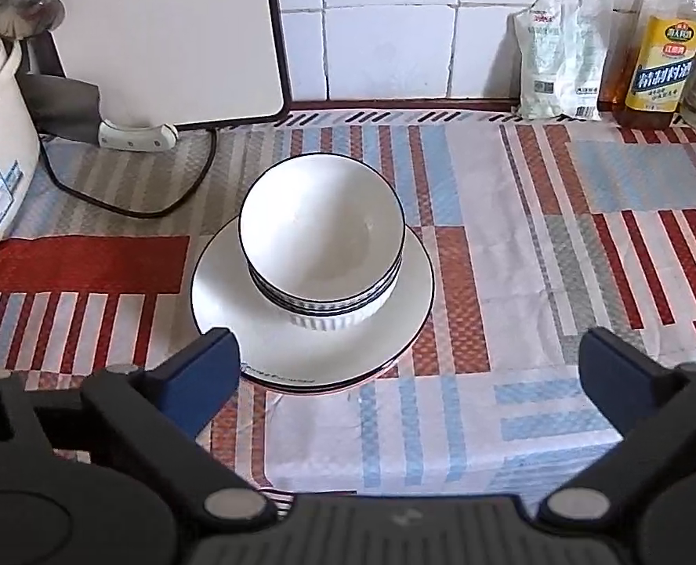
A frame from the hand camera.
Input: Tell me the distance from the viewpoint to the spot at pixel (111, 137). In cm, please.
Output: 64.4 cm
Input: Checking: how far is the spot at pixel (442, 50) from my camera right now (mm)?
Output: 646 mm
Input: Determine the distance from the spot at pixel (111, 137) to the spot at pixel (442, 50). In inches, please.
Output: 16.1 in
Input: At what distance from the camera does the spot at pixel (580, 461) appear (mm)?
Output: 449 mm
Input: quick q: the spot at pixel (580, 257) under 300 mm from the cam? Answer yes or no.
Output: no
